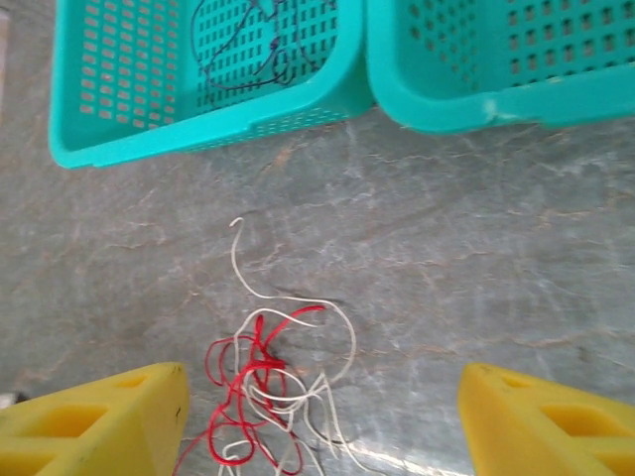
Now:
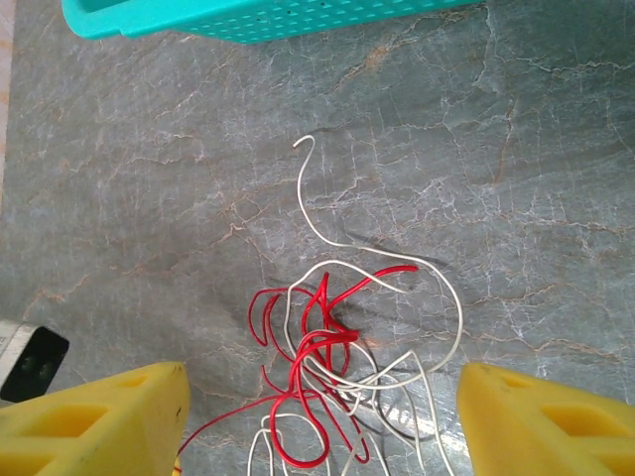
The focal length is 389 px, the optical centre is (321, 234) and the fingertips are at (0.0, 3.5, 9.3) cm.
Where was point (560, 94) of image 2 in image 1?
[396, 177]
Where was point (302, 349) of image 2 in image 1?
[248, 381]
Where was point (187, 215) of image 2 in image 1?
[153, 288]
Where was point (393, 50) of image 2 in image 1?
[292, 152]
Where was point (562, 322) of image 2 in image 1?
[420, 333]
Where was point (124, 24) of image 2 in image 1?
[96, 159]
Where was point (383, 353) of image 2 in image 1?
[310, 377]
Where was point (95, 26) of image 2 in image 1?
[74, 160]
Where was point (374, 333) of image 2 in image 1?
[301, 362]
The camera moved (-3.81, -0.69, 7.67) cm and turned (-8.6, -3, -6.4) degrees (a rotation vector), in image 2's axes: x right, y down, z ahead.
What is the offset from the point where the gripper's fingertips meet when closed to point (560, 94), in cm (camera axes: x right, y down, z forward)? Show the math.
Match in image 1: (396, 177)
Lens distortion: small
With the camera's turn undone = (396, 177) rotated by (8.6, 3, 6.4) degrees = (430, 125)
Parallax in x = 430 − 560 = -130 px
Pixels from centre = 430 − 321 = 109 px
Depth = (focal length × move right − pixels from centre × move ahead) ÷ parallax = (389 × (-3.81) − 109 × 7.67) ÷ (-130) = (-1482.09 − 836.03) ÷ (-130) = -2318.12 ÷ (-130) = 17.8 cm
Right of the camera ≈ 11.1 cm
Down from the camera ≈ -6.5 cm
Offset = (right, down, depth) − fingertips = (11.1, -6.5, 17.8) − (0.0, 3.5, 9.3) = (11.1, -10.0, 8.5) cm
Would the fingertips close on that exact spot? no
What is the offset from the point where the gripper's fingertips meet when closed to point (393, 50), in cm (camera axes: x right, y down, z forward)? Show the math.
Match in image 1: (292, 152)
Lens distortion: small
With the camera's turn undone = (292, 152) rotated by (8.6, 3, 6.4) degrees = (325, 87)
Parallax in x = 325 − 393 = -68 px
Pixels from centre = 325 − 321 = 4 px
Depth = (focal length × move right − pixels from centre × move ahead) ÷ parallax = (389 × (-3.81) − 4 × 7.67) ÷ (-68) = (-1482.09 − 30.68) ÷ (-68) = -1512.77 ÷ (-68) = 22.2 cm
Right of the camera = (x − centre x) × depth ÷ focal length = (393 − 321) × 22.2 ÷ 389 = 4.1 cm
Down from the camera = (y − centre y) × depth ÷ focal length = (50 − 234) × 22.2 ÷ 389 = -10.5 cm
Offset = (right, down, depth) − fingertips = (4.1, -10.5, 22.2) − (0.0, 3.5, 9.3) = (4.1, -14.0, 12.9) cm
Would the fingertips close on that exact spot? no
